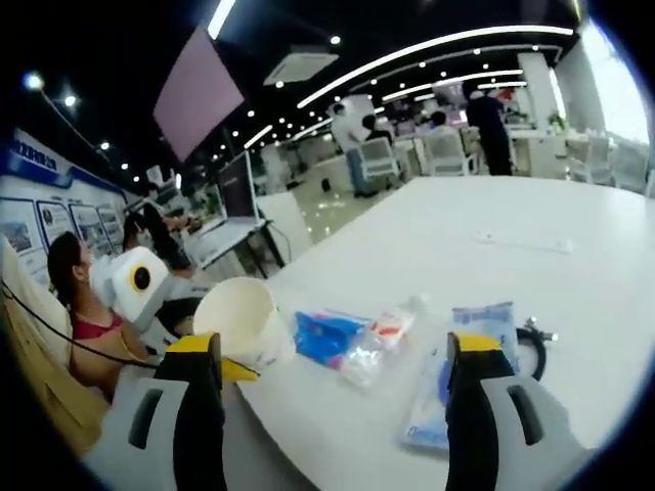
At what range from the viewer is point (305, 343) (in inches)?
13.68

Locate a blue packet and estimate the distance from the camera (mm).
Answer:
[326, 337], 341 mm

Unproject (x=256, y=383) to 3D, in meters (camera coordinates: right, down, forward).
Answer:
(-0.131, 0.245, 0.300)

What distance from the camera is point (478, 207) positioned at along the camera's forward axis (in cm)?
59.1

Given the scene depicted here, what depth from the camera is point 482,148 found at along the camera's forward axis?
6.327 feet

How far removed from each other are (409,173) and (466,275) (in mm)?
3583

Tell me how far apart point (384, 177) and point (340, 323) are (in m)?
3.101

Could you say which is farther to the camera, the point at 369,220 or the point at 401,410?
the point at 369,220

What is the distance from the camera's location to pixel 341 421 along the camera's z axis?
0.208 m

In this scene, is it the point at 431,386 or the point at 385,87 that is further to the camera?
the point at 385,87

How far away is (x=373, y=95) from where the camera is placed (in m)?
4.265

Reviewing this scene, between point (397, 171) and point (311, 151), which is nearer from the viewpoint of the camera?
point (397, 171)

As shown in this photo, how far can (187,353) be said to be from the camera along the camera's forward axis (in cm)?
7.1

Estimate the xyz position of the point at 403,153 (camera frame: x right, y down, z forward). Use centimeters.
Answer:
(124.7, -152.5, 342.7)

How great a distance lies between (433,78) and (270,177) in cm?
469.9

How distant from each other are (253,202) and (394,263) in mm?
472

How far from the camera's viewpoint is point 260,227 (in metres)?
0.688

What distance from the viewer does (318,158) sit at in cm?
494.4

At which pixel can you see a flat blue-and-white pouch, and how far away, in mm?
(428, 406), 181 mm
